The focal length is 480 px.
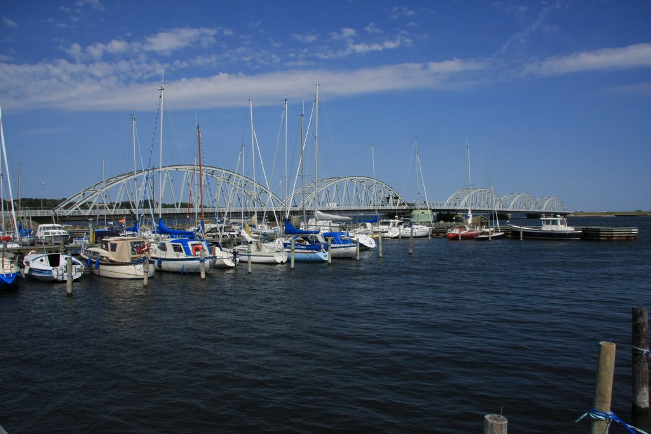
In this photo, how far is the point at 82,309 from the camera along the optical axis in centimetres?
2573

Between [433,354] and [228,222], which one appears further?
[228,222]

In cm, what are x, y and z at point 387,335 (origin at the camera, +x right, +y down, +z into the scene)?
(259, 497, 2006)

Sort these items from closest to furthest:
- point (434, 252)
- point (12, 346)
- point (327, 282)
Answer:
point (12, 346), point (327, 282), point (434, 252)

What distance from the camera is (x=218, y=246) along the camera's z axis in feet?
154

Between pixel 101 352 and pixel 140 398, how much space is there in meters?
5.43

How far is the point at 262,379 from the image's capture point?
1520 cm

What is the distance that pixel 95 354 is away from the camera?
18.0 m

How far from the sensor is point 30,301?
27.9 meters

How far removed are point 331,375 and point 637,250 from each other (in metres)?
58.0

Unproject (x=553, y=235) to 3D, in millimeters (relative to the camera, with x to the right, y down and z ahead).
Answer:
(34440, 2786, 72562)

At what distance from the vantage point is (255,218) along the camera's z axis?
6706cm

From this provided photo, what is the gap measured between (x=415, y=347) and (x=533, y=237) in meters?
64.3

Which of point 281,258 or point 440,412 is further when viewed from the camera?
point 281,258

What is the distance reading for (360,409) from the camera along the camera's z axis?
42.5ft

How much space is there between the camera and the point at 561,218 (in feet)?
250

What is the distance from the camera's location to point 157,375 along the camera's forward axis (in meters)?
15.7

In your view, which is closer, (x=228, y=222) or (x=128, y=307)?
(x=128, y=307)

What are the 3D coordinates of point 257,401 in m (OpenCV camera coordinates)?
(-1.94, 5.23, 13.62)

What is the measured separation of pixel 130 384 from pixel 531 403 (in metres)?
11.9

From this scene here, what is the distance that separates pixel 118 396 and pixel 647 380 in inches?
559

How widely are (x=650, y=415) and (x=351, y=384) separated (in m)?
7.89

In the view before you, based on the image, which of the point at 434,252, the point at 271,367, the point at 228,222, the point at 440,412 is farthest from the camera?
the point at 228,222
